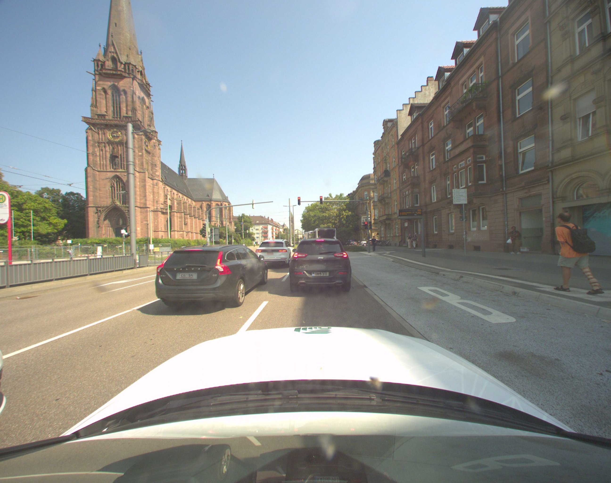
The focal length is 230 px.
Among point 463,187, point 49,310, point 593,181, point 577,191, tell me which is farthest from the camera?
point 463,187

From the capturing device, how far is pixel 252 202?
23.8 meters

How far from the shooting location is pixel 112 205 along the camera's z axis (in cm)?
5587

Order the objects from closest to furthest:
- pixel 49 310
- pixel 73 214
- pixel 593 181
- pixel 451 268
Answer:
pixel 49 310 → pixel 451 268 → pixel 593 181 → pixel 73 214

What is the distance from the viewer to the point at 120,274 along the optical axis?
41.2 ft

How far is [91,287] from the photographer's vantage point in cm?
951

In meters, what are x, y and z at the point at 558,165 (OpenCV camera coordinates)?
(13.29, -3.93, 12.24)

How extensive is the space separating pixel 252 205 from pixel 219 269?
1974cm

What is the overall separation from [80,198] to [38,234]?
26214mm

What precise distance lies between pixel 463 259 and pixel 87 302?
16.5 metres

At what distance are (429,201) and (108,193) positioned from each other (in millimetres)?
71770

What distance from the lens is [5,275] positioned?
8.08 meters

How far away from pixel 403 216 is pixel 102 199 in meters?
71.2

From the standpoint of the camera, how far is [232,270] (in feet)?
16.7

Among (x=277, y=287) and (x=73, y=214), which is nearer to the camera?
(x=277, y=287)

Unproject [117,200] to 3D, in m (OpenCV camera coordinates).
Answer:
(-48.50, -9.79, 57.68)

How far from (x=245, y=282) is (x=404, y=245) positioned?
32.1 meters

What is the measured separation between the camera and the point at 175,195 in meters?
78.5

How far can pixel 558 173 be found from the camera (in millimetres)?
12426

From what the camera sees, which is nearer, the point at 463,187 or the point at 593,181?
the point at 593,181

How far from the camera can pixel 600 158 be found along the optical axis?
10585mm

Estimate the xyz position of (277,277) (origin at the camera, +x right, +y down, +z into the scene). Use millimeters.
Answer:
(-1354, 1549, 9506)

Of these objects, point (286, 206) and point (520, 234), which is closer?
point (520, 234)
